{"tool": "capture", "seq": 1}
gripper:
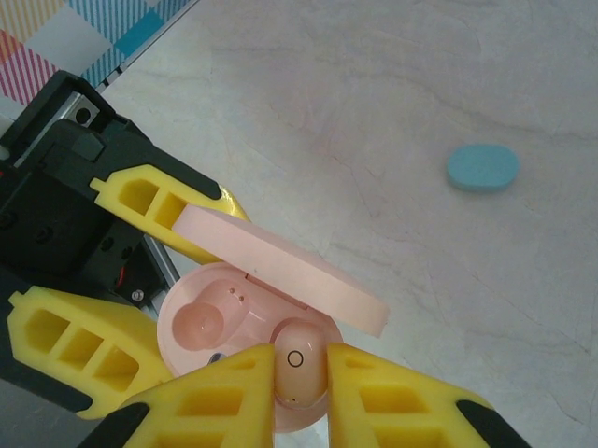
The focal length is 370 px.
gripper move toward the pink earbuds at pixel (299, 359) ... Left by 0 mm, up by 2 mm, back by 1 mm
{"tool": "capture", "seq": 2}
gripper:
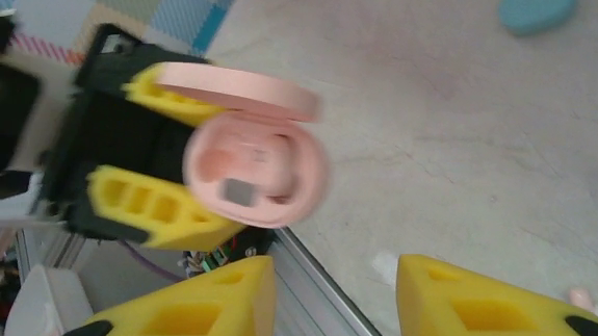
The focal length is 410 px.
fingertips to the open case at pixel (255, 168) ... 65 mm
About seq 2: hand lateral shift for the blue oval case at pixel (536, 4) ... Right by 173 mm
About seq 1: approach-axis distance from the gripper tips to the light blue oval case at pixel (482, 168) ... 254 mm
